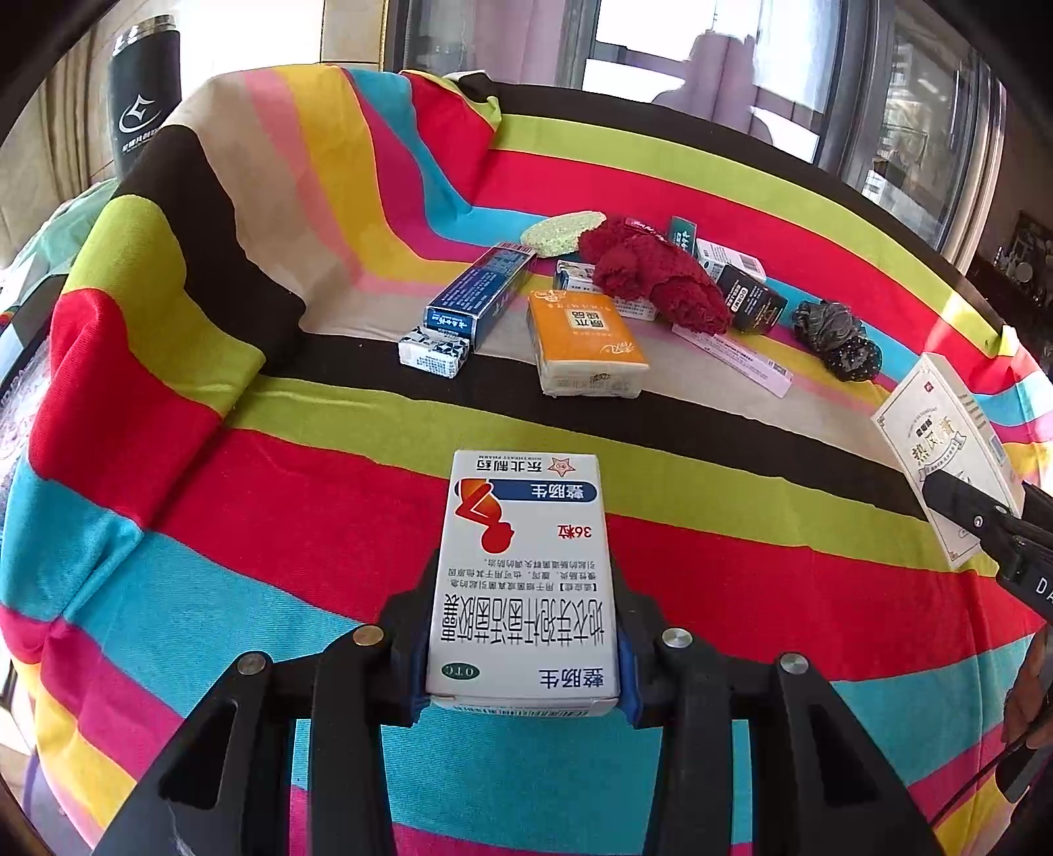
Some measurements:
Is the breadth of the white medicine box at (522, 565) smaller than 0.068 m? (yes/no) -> yes
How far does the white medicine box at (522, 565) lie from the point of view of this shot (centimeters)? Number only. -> 9.1
